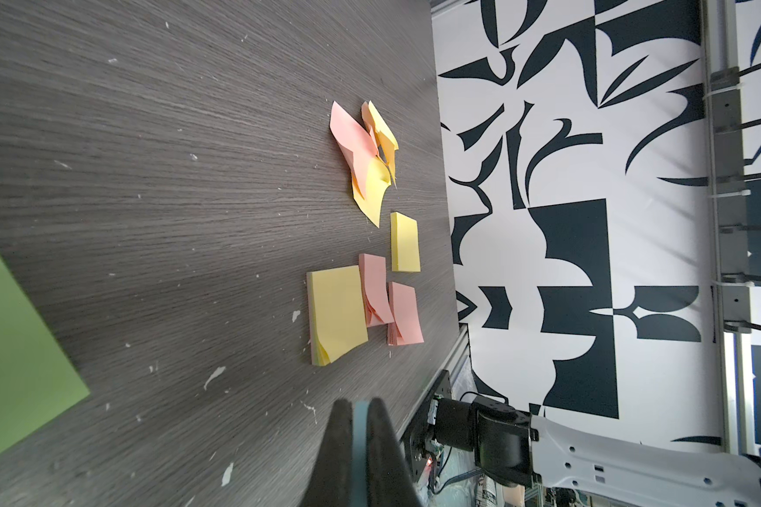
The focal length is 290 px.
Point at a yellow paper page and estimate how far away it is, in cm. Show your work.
Pixel: (405, 227)
Opposite edges: (404, 215), (406, 271)
Size in pixels = √((406 - 404)² + (271 - 215)²) = 56 px
Physical size ≈ 7.6 cm
Depth = focal length · physical size / size in pixels = 290 · 7.6 / 56 = 39.4 cm
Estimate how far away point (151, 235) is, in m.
0.15
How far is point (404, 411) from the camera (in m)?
0.41
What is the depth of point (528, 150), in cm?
64.7
